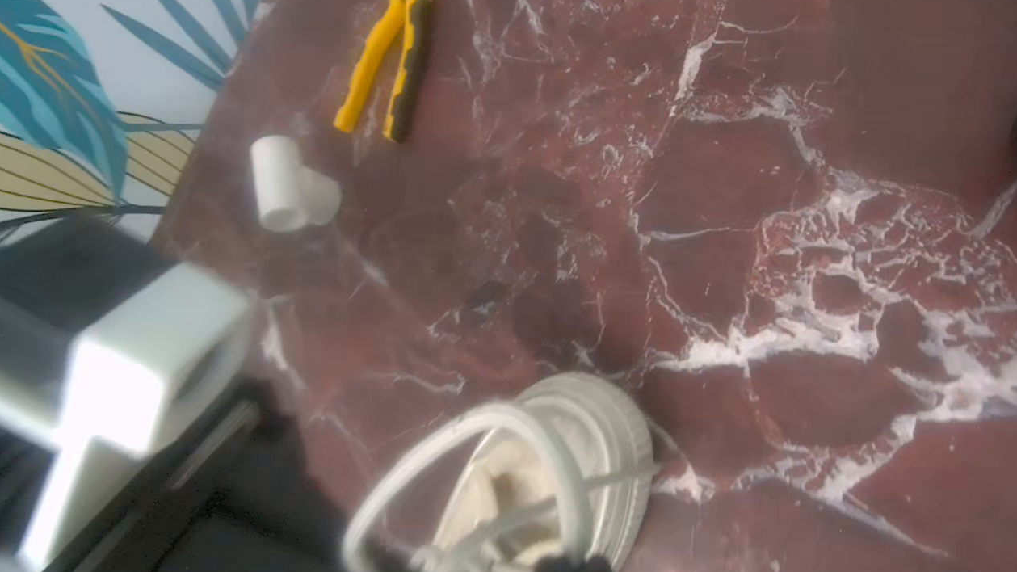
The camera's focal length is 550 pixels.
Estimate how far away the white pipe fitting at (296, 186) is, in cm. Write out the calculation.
Actual span ≈ 6.7 cm
Edge pixels: (289, 137), (303, 229)
Span in the image = sqrt((303 - 289)^2 + (229 - 137)^2) = 93 px
Depth = focal length * actual span / span in the image = 550 * 6.7 / 93 = 39.6 cm
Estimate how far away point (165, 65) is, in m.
0.562
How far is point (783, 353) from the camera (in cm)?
28.6
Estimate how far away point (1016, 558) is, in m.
0.232
